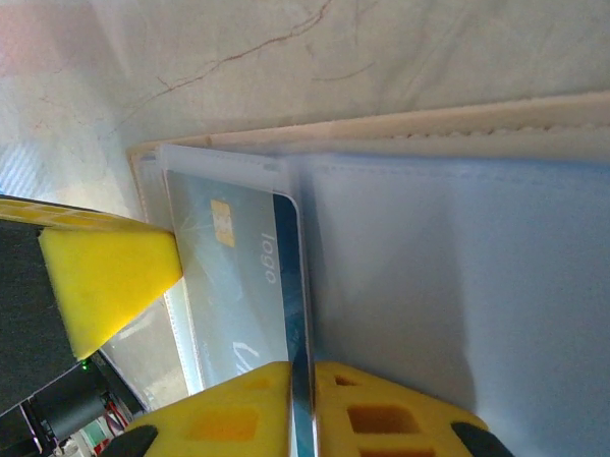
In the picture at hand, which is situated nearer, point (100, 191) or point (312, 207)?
point (312, 207)

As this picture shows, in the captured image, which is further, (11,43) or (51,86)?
(11,43)

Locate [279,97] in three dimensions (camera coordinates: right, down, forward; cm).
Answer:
(-0.5, -2.6, 8.1)

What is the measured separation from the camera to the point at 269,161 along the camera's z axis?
0.08 meters

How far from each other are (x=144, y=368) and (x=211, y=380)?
0.548 feet

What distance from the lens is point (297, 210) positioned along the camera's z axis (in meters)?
0.08

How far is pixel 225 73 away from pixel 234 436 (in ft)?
0.25

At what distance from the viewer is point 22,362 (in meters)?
0.10

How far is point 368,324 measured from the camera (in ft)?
0.28

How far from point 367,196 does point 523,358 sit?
3.7cm

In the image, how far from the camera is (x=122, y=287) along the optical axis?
0.11 meters

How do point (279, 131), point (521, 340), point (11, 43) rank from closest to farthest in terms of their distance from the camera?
point (521, 340) < point (279, 131) < point (11, 43)

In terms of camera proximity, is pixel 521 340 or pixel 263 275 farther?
pixel 263 275

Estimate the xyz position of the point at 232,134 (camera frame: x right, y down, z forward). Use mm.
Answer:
(-18, -23, 97)

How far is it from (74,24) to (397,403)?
0.16 meters

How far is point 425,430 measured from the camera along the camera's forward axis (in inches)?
2.44

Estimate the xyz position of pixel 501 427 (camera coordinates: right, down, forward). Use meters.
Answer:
(0.035, 0.035, 0.071)

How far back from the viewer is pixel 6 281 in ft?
0.30

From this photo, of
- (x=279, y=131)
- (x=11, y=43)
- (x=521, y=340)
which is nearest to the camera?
(x=521, y=340)

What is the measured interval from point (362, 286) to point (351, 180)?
2.3 cm

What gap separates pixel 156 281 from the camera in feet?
0.38

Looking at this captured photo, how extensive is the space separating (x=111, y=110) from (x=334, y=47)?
0.11 meters

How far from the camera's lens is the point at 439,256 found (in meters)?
0.07
